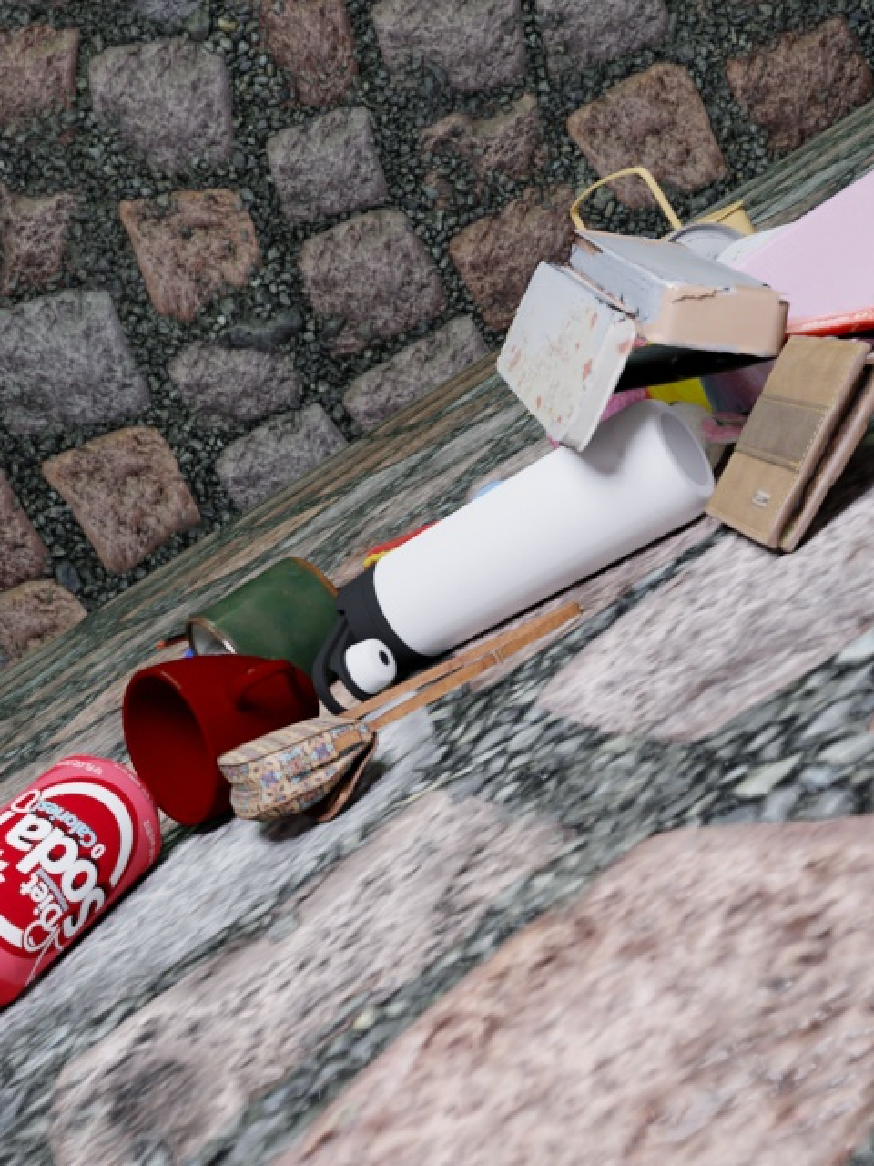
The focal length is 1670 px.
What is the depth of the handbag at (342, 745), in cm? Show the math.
Endpoints: (220, 770), (582, 610)
Actual size ≈ 19.3 cm
Size in pixels = √((582 − 220)² + (770 − 610)²) = 396 px
Depth = focal length × actual size ÷ size in pixels = 1670 × 19.3 ÷ 396 = 81.4 cm
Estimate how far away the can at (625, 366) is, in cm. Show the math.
Endpoints: (546, 433), (692, 348)
Actual size ≈ 11.6 cm
Size in pixels = √((692 − 546)² + (433 − 348)²) = 169 px
Depth = focal length × actual size ÷ size in pixels = 1670 × 11.6 ÷ 169 = 114.6 cm
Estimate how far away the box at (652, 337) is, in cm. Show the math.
Endpoints: (524, 407), (774, 290)
Actual size ≈ 15.1 cm
Size in pixels = √((774 − 524)² + (407 − 290)²) = 276 px
Depth = focal length × actual size ÷ size in pixels = 1670 × 15.1 ÷ 276 = 91.4 cm
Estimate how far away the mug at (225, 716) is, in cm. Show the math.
Endpoints: (122, 713), (318, 713)
Actual size ≈ 10.6 cm
Size in pixels = 318 − 122 = 196 px
Depth = focal length × actual size ÷ size in pixels = 1670 × 10.6 ÷ 196 = 90.3 cm
